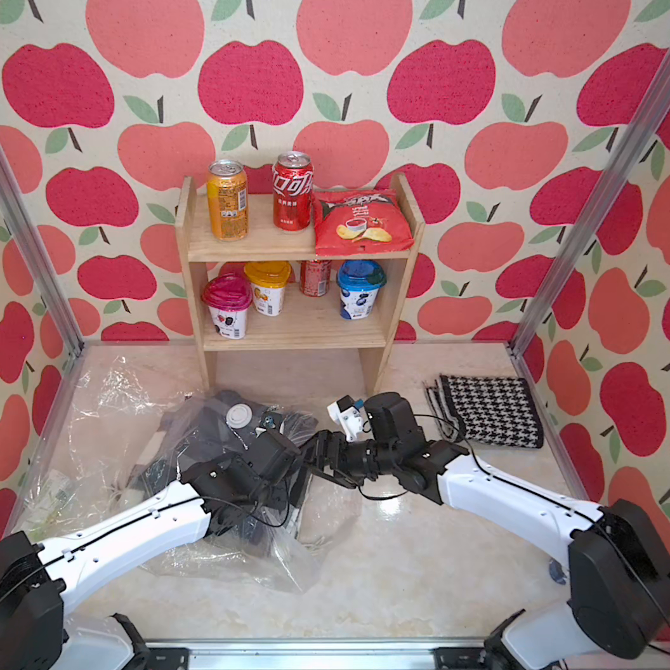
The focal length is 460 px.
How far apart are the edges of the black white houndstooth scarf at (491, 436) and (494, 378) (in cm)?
16.0
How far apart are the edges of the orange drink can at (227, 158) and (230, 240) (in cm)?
12.3
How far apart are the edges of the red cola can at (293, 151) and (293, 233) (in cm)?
12.6
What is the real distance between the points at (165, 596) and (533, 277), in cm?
106.9
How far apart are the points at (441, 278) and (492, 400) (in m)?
0.32
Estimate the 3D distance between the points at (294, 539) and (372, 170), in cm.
74.5
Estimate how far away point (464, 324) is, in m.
1.23
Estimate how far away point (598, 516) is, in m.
0.47
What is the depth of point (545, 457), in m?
1.02
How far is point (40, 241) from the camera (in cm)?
103.9
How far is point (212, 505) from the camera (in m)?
0.55
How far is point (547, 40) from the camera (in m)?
0.77
